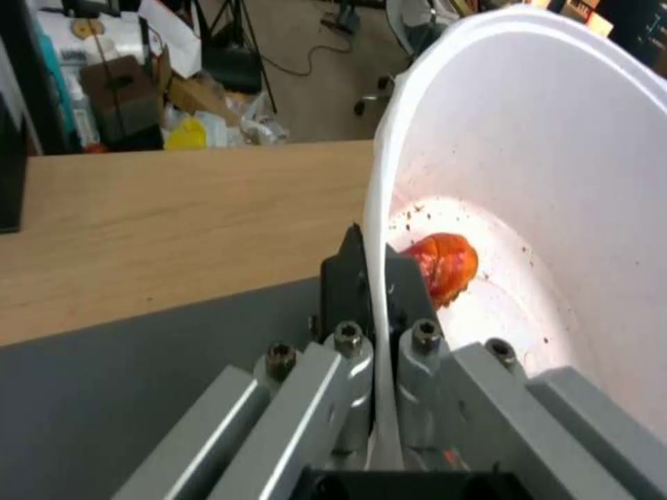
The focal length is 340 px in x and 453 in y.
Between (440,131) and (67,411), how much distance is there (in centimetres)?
46.0

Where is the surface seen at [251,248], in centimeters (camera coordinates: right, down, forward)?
(-13.4, -0.2, 55.6)

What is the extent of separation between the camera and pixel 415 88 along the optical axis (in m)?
0.149

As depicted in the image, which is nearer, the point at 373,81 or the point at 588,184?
the point at 588,184

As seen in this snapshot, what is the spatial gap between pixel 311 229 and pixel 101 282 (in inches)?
12.84

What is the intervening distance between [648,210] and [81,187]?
671 mm

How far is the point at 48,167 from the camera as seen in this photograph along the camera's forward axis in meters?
0.527

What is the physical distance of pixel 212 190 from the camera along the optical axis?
1.933 ft

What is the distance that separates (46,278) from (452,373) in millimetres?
553

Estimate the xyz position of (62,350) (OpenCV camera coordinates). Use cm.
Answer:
(-33.5, 9.3, 41.3)

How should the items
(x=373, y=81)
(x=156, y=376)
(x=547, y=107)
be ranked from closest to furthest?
(x=547, y=107) → (x=156, y=376) → (x=373, y=81)

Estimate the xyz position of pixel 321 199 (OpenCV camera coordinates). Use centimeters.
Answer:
(-2.2, -7.4, 65.2)

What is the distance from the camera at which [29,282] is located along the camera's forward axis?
0.440 metres

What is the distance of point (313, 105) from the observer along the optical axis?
6.990 ft

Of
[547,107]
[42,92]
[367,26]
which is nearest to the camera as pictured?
[547,107]

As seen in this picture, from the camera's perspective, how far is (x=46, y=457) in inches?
14.32

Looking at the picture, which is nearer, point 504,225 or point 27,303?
point 504,225

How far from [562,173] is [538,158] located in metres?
0.017

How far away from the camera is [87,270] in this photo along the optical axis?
18.40 inches

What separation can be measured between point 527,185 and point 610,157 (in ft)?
0.147

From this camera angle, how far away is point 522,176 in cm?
22.7

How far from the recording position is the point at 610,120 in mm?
196

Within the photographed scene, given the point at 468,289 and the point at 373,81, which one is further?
the point at 373,81
